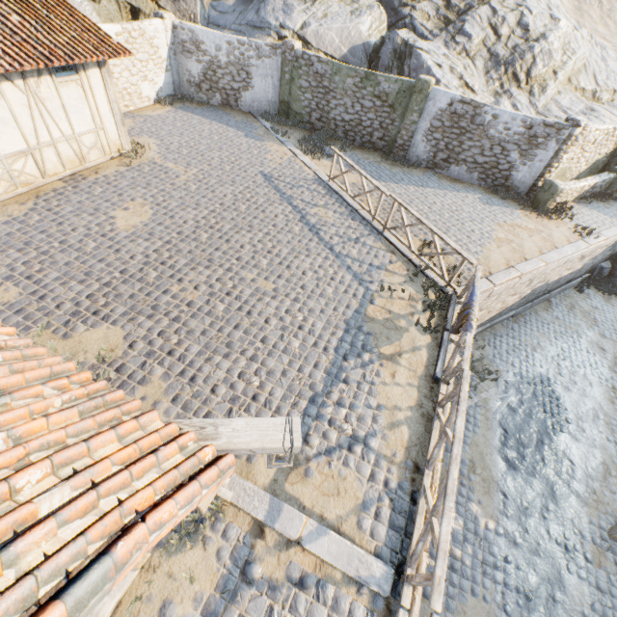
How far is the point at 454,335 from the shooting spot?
7.49 metres

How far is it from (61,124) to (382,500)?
42.4 ft

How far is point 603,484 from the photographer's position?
9.16 metres

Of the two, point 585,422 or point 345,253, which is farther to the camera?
point 585,422

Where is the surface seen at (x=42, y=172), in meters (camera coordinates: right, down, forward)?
(-8.00, -4.11, 9.29)

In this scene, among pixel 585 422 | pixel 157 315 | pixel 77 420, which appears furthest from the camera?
pixel 585 422

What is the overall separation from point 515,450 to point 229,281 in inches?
389

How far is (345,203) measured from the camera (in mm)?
11391

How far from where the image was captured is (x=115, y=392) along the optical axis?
8.50 feet

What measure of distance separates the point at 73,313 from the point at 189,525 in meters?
4.95

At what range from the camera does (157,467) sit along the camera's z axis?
2.08 m

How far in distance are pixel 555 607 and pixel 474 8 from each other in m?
26.8

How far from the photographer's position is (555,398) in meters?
11.0

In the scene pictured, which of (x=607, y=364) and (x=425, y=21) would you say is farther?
(x=425, y=21)

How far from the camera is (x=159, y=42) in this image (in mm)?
14195

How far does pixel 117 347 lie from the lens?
623cm

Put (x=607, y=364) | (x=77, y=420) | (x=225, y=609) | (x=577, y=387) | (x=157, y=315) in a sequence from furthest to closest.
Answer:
(x=607, y=364), (x=577, y=387), (x=157, y=315), (x=225, y=609), (x=77, y=420)

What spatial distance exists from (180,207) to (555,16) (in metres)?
24.9

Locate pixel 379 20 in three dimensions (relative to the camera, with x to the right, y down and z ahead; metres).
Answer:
(3.67, -14.93, 16.00)

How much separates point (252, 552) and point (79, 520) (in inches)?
149

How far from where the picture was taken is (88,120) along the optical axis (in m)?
9.88

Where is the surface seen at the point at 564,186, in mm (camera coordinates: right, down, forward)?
(10404, -4957, 12539)

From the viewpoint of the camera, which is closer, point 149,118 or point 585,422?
point 585,422
